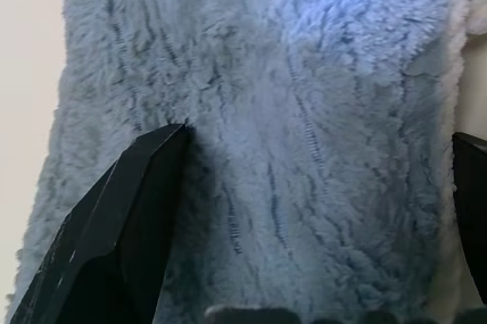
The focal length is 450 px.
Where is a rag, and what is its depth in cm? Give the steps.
Pixel: (266, 67)
Opposite edges: (59, 88), (451, 153)
Span in the image = √((451 - 59)² + (153 - 88)²) = 397 px
Real span ≈ 11.2 cm
Distance = focal length × real span / span in the image = 450 × 11.2 / 397 = 12.7 cm
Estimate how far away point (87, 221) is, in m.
0.082
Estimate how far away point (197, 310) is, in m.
0.113
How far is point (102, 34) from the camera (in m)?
0.129
